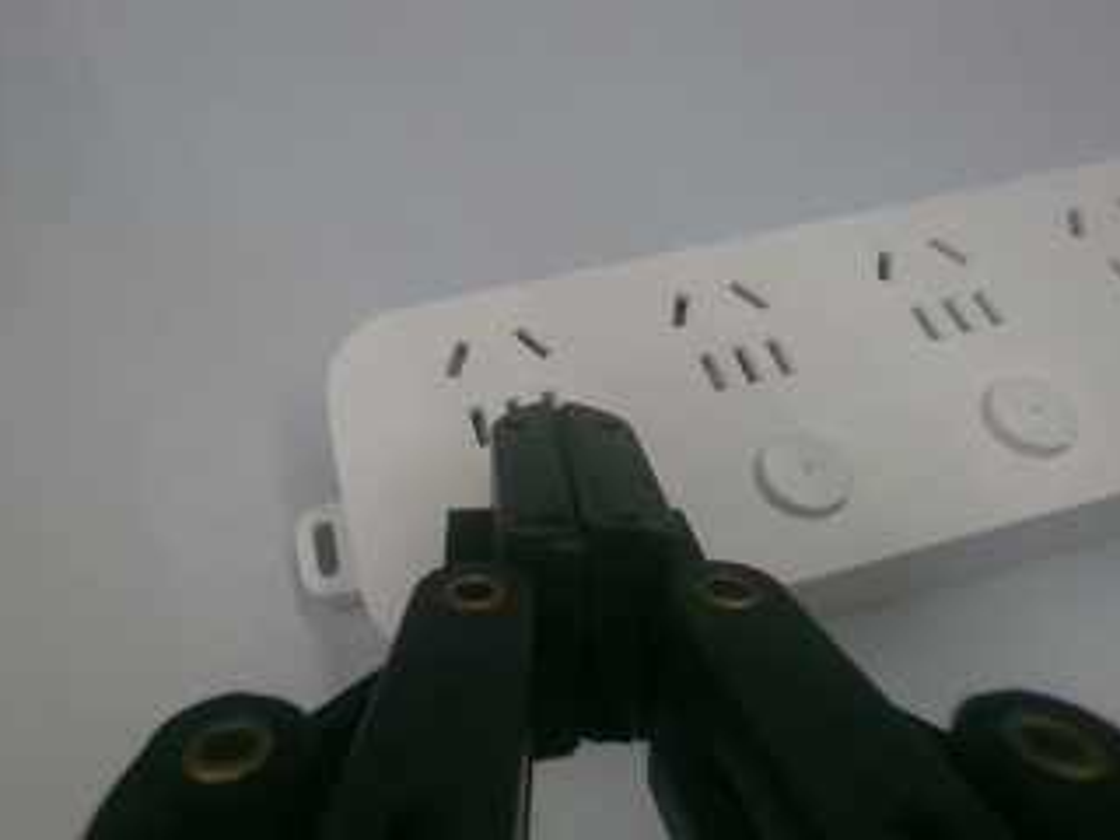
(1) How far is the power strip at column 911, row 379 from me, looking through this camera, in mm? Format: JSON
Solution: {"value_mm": 132}
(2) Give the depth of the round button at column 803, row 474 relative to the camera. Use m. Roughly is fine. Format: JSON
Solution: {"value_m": 0.12}
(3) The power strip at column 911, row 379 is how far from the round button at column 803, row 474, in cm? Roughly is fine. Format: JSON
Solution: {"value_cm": 3}
